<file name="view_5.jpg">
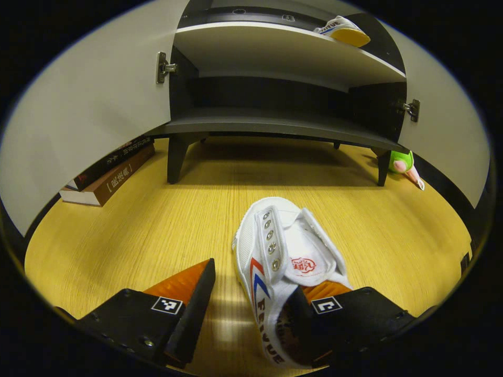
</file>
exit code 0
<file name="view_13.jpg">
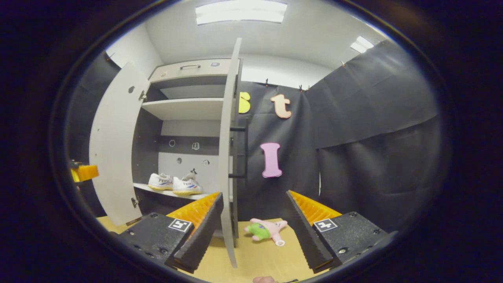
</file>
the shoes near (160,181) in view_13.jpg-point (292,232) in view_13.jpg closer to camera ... shoes near (160,181) in view_13.jpg
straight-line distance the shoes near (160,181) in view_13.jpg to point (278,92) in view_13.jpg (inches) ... 51.0
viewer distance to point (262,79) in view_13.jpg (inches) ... 49.3
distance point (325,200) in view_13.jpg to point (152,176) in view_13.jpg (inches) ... 51.4
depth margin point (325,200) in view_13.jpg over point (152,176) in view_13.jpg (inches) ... 21.8
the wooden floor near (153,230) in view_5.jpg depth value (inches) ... 7.5
